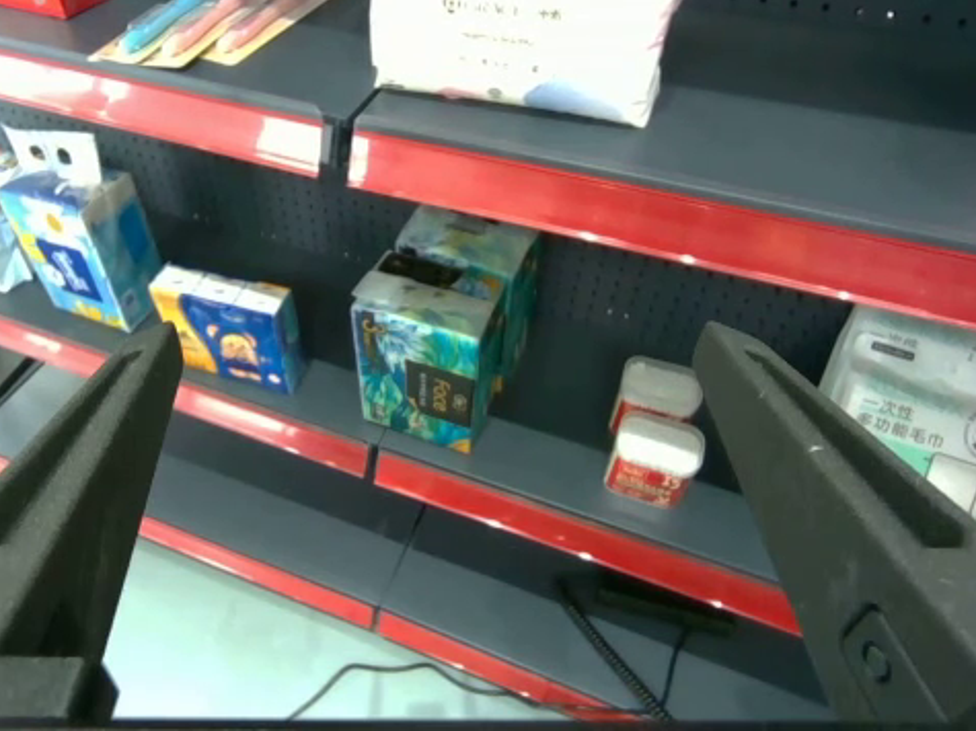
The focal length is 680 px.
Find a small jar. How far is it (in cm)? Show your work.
Pixel: (654, 465)
Endpoints: (613, 448), (696, 472)
Apparent size = sqrt((696 - 613)^2 + (472 - 448)^2) = 86 px
True size ≈ 8.0 cm
Distance from the camera = focal length * true size / apparent size = 680 * 8.0 / 86 = 63.3 cm
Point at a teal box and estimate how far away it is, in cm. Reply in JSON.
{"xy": [426, 329], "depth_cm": 61.8}
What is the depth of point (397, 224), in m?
0.830
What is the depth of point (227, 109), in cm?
48.7
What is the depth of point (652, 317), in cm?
79.3
